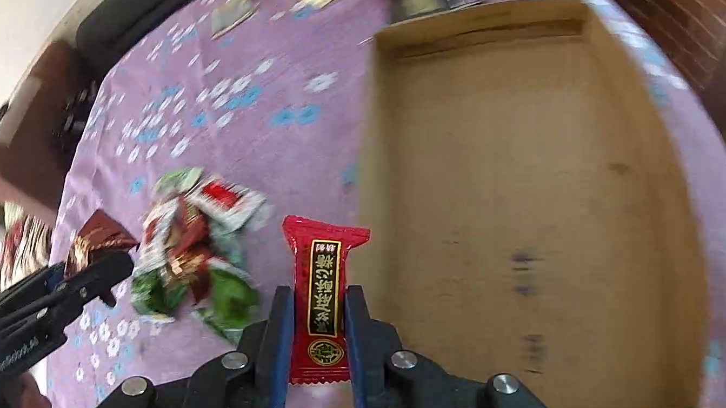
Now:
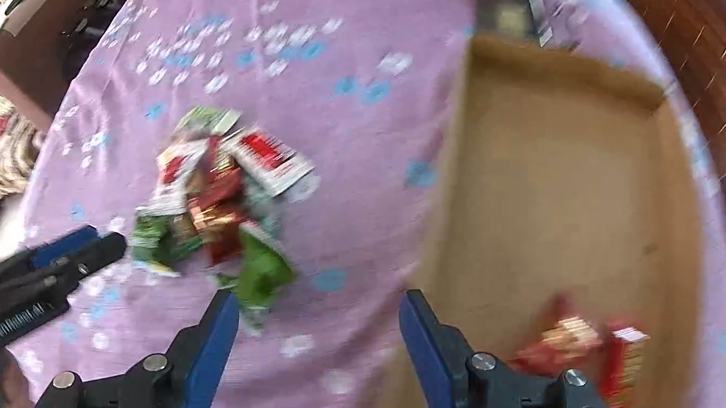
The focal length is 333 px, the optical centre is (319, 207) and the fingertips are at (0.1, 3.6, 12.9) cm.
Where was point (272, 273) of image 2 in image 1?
[241, 297]
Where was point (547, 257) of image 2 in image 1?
[502, 213]
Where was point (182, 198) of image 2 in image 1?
[162, 251]
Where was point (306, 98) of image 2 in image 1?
[252, 138]
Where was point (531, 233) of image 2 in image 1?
[476, 196]
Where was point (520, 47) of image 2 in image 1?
[419, 23]
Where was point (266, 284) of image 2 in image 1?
[237, 308]
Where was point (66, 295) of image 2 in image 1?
[65, 326]
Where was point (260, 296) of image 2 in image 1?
[235, 320]
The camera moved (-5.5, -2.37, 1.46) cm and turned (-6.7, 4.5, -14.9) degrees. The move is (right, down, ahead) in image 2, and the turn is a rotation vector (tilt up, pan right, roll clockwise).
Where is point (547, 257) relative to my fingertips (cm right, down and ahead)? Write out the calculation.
In image 1: (502, 213)
Lens distortion: too large to triangulate
Depth: about 18.0 cm
Right of the camera: about 15.1 cm
Down from the camera: about 3.3 cm
From the fingertips = (right, down, depth) - fingertips = (15.1, 3.3, 18.0) - (0.1, 3.6, 12.9) = (15.0, -0.3, 5.1) cm
If I closed now, would that point be between the fingertips? no
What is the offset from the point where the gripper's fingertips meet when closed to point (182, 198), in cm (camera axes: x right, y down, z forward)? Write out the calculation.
In image 1: (162, 251)
Lens distortion: too large to triangulate
Depth: about 24.4 cm
Right of the camera: about -10.7 cm
Down from the camera: about -0.8 cm
From the fingertips = (right, down, depth) - fingertips = (-10.7, -0.8, 24.4) - (0.1, 3.6, 12.9) = (-10.8, -4.4, 11.5) cm
If I closed now, would that point be between the fingertips? no
